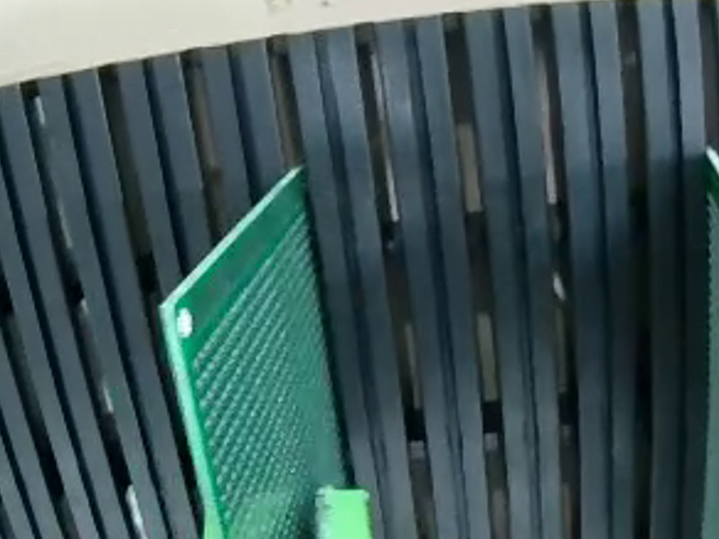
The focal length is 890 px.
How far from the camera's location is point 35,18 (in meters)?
0.17

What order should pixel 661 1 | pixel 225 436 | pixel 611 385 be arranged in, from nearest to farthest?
pixel 225 436
pixel 661 1
pixel 611 385

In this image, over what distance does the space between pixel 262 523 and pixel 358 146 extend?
0.229 ft

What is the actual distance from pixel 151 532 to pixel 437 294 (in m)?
0.08

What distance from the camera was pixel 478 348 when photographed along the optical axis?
0.17 metres

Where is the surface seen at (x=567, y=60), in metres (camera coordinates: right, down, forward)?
(0.037, -0.038, 0.155)

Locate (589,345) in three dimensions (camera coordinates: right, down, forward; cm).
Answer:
(4.5, 1.5, 17.0)

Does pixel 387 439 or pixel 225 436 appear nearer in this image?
pixel 225 436

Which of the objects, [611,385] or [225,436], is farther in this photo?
[611,385]

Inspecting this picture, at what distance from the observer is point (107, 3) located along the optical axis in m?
0.17

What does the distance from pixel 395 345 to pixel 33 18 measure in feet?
0.33

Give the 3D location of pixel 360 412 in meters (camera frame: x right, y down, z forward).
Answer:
(0.000, 0.028, 0.174)

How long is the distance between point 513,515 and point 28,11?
0.15 m

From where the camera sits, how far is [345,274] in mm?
167

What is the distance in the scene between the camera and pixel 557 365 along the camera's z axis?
17.5 cm

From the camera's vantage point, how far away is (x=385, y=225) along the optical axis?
169 mm

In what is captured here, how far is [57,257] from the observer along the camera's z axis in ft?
0.55

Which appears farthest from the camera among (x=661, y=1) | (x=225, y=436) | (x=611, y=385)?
(x=611, y=385)

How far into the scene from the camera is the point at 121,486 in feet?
0.60

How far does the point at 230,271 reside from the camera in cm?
11.9

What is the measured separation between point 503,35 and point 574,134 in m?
0.02

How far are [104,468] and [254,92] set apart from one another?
0.09 meters

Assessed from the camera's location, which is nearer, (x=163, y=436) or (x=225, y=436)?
(x=225, y=436)
